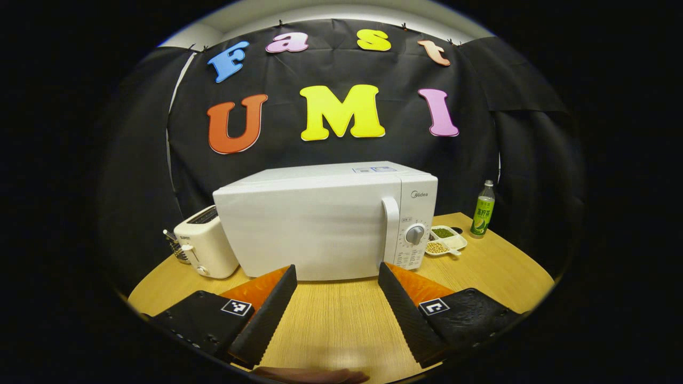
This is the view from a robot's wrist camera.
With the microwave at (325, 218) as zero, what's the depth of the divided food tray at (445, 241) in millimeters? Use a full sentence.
Relative to the microwave at (325, 218), the divided food tray at (445, 241) is further back by 144 mm.
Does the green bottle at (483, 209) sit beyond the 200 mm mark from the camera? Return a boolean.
True
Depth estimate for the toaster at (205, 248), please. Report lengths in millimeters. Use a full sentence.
The distance between the camera and the toaster at (205, 248) comes out to 271 mm.
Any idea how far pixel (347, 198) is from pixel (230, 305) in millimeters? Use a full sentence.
distance from pixel (347, 198) to pixel (230, 305) is roughly 223 mm
